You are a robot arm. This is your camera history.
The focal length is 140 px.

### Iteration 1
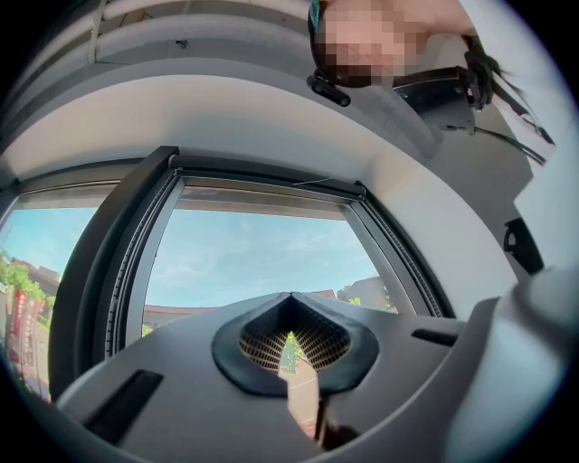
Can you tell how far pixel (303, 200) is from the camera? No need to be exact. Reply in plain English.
Pixel (303, 200) appears at a camera distance of 64 cm.
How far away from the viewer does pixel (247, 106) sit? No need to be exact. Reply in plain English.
Seen from the camera, pixel (247, 106) lies at a depth of 34 cm.
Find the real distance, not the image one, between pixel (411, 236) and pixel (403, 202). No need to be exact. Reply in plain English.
The 3D distance between pixel (411, 236) and pixel (403, 202) comes to 15 cm.

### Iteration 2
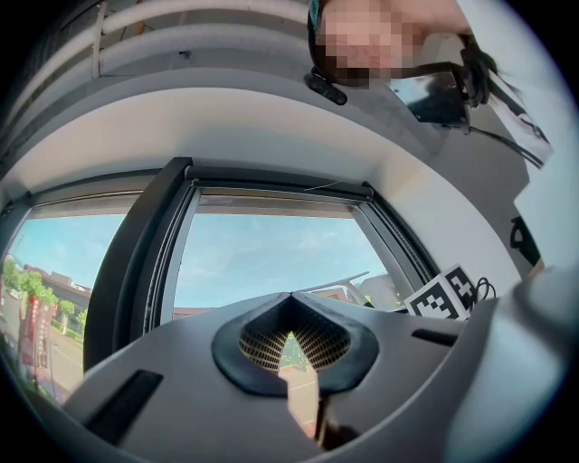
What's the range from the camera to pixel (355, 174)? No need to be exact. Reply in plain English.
Pixel (355, 174) appears at a camera distance of 63 cm.
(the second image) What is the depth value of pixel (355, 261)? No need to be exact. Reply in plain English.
Pixel (355, 261) sits 57 cm from the camera.
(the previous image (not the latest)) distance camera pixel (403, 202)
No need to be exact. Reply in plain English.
The depth of pixel (403, 202) is 48 cm.
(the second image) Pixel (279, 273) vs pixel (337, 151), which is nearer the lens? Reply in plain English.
Of pixel (279, 273) and pixel (337, 151), the lower depth value goes to pixel (279, 273).
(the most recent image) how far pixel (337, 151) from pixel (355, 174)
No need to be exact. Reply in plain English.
In the real scene, pixel (337, 151) and pixel (355, 174) are separated by 18 cm, point to point.
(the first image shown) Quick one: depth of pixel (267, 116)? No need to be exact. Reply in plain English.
The distance from the camera to pixel (267, 116) is 38 cm.
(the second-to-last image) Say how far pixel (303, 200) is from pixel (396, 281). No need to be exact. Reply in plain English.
Pixel (303, 200) and pixel (396, 281) are 54 cm apart.
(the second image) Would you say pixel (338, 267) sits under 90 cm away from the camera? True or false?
true
